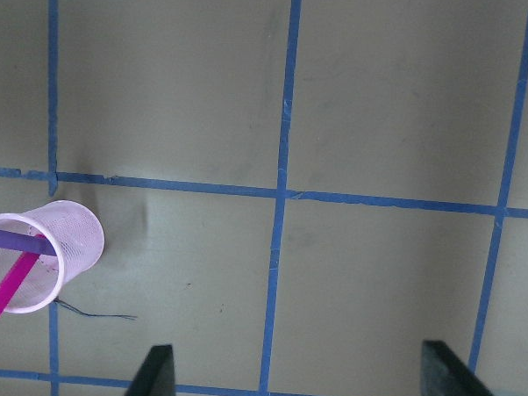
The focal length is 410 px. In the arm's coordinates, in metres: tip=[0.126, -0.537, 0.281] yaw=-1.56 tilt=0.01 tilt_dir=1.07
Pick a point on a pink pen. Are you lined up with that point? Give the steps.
Pink pen: at (10, 284)
Spot straight below the gripper: (279, 230)
Gap right in the image ≈ -0.233 m
Gap up in the image ≈ -0.025 m
Image right, in the arm's axes = (cos(yaw), sin(yaw)) = (cos(-1.56), sin(-1.56)) = (0.011, -1.000)
Image up, in the arm's axes = (-sin(yaw), cos(yaw)) = (1.000, 0.011)
Move = gap right × image right + gap up × image up = -0.233 × (0.011, -1.000) + (-0.025) × (1.000, 0.011) = (-0.028, 0.233) m
Target = tip + move = (0.126, -0.537) + (-0.028, 0.233) = (0.098, -0.304) m
Distance to move = √((-0.028)² + 0.233²) = 0.235 m
Lined up (within 0.02 m)? 0.235 ≥ 0.02, so no
